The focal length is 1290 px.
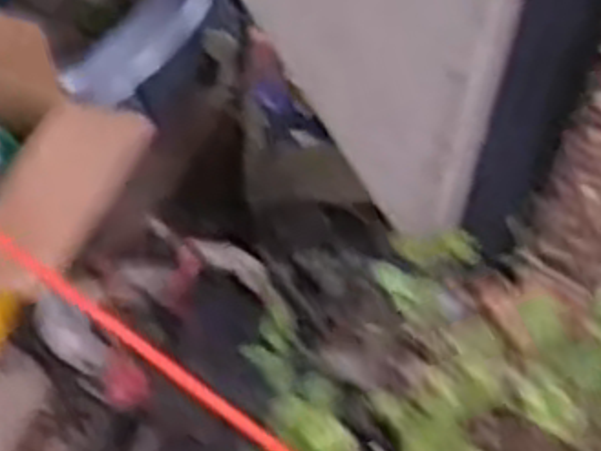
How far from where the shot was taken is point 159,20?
1.65 m

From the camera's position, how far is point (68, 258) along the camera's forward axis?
1.37m

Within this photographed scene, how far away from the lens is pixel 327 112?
49.77 inches

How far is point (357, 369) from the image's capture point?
1.44 m

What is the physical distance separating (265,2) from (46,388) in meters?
0.51

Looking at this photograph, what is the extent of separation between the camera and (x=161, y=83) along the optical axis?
158.7 centimetres

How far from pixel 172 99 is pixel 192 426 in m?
0.44

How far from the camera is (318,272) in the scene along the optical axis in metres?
1.56

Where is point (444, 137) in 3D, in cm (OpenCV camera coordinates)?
(12.3, -7.5, 110.6)

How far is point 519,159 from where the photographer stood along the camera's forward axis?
3.628ft

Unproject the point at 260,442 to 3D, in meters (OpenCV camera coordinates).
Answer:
(-0.034, 0.184, 1.097)

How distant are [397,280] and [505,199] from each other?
0.414 ft

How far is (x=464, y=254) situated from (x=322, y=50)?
24.1 centimetres

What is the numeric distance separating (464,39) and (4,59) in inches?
24.28

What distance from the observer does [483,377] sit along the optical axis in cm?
104.6

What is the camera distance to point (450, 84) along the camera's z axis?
106.2cm

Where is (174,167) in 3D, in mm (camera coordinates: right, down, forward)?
(-160, -74, 1632)

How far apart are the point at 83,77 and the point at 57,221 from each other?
0.34 metres
